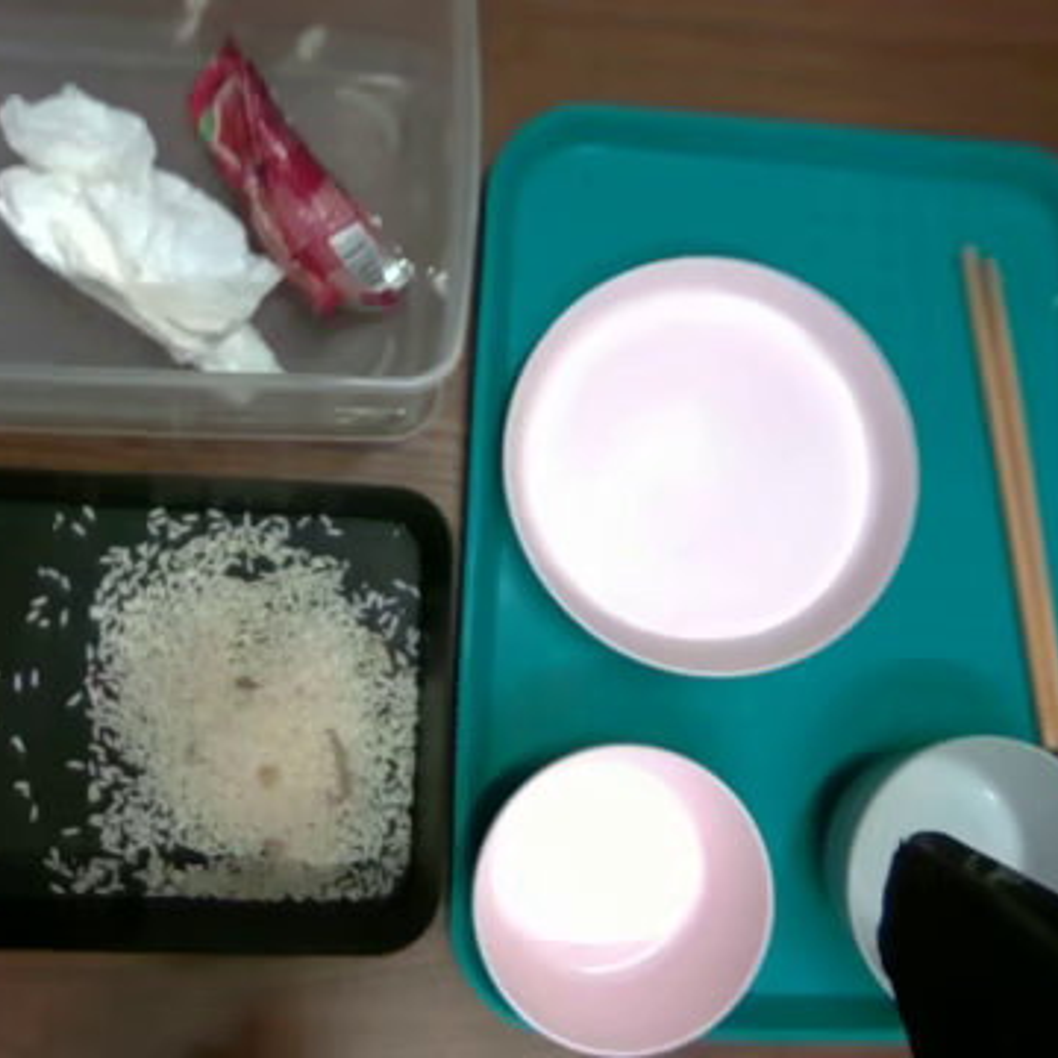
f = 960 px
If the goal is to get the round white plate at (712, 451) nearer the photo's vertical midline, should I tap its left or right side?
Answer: Right
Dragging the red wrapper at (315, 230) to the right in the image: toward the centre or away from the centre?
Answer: Toward the centre
